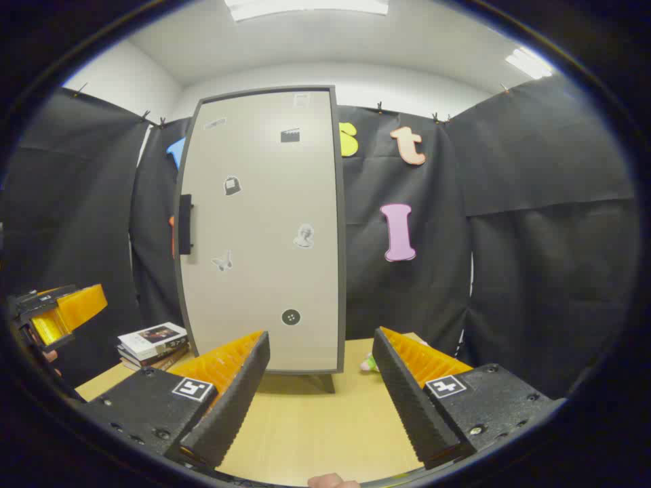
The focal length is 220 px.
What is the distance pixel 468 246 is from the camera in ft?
3.04

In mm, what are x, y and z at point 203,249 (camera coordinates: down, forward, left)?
(12, 401, 254)

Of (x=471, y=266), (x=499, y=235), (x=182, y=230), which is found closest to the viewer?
(x=182, y=230)

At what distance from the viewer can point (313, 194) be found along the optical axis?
40.9 centimetres

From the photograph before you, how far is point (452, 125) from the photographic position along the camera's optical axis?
0.89 meters

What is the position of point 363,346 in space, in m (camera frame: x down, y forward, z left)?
(0.463, 0.777, -0.156)

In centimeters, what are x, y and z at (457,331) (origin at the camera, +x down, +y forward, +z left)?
(54.9, 96.5, -74.9)

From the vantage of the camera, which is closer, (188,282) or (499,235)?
(188,282)

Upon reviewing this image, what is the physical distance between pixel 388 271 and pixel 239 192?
29.63 inches

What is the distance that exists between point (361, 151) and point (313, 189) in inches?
28.18

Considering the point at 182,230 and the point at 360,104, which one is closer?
the point at 182,230

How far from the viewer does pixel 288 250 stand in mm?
404

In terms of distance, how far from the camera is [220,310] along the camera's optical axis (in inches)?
15.90

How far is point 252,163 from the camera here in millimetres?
402

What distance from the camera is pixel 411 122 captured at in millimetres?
974

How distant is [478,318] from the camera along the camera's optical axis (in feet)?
2.84

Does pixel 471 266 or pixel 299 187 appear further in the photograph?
pixel 471 266

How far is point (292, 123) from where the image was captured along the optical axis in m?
0.41

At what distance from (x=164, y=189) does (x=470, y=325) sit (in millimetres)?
1792

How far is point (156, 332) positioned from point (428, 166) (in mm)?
1431

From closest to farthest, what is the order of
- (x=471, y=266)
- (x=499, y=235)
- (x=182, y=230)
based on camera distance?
(x=182, y=230)
(x=499, y=235)
(x=471, y=266)

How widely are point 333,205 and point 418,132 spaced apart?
0.96 metres

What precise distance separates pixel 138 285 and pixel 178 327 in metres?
0.45
